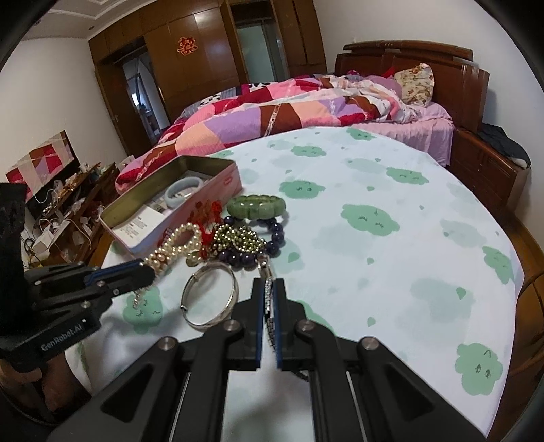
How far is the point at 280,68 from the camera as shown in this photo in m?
2.684

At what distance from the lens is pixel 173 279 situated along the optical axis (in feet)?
0.710

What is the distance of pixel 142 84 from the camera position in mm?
3093

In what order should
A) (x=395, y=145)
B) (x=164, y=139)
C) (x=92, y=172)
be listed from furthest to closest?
(x=92, y=172)
(x=164, y=139)
(x=395, y=145)

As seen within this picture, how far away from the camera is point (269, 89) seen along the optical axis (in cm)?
102.1

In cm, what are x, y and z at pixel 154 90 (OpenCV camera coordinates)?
(-255.7, -325.7, 344.9)

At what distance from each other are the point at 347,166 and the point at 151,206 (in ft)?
1.109

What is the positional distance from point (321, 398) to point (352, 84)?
1633mm

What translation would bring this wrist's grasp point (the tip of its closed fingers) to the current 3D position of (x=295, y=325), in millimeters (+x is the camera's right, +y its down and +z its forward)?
(11, 0, -55)

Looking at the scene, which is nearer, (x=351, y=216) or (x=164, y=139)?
(x=351, y=216)

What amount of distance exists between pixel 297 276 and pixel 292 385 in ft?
0.328

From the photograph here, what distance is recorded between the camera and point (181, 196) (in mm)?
340

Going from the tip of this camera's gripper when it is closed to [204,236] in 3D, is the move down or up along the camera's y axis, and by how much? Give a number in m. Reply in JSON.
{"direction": "up", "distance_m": 0.032}

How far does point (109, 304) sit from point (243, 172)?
307 mm

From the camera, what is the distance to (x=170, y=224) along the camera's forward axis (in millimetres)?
227

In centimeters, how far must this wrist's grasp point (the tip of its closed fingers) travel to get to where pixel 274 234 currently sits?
10.1

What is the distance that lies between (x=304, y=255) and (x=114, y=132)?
3.653 meters

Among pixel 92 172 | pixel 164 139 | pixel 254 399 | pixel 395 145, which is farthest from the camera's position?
pixel 92 172

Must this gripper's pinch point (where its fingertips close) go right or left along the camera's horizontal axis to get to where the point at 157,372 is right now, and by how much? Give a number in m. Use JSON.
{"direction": "left", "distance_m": 0.034}

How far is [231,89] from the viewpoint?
1.729 m

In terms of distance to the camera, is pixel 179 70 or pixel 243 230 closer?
pixel 243 230

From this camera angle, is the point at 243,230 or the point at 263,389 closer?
the point at 263,389

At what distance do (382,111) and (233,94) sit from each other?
143.4 cm

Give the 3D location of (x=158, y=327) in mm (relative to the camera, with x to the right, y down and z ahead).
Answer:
(-106, 94, 170)

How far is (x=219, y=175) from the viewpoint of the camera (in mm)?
276

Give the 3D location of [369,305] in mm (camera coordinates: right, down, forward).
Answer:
(86, 60, 149)

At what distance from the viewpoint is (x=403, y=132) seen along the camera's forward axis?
814 mm
